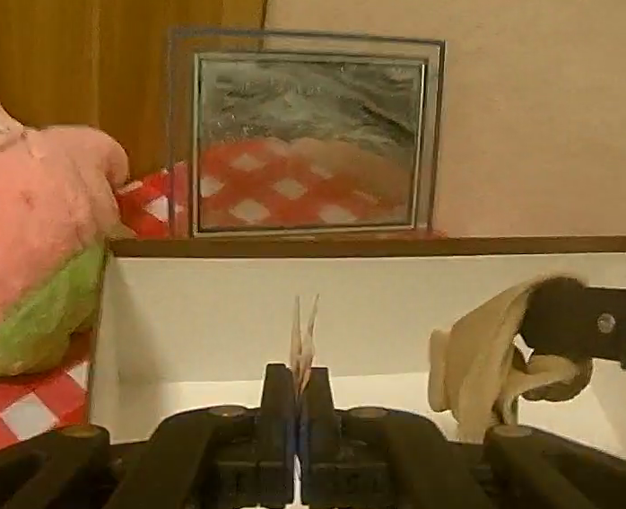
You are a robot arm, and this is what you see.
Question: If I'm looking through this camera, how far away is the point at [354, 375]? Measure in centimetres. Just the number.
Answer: 44.9

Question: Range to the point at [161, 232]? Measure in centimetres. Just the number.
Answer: 53.7

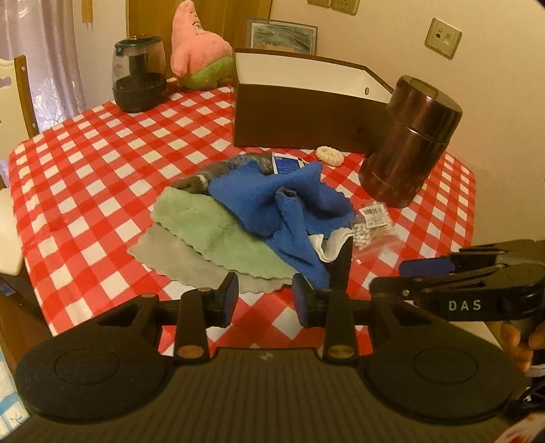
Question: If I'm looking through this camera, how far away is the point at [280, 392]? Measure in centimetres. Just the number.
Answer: 4.7

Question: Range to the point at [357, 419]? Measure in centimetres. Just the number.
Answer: 3.8

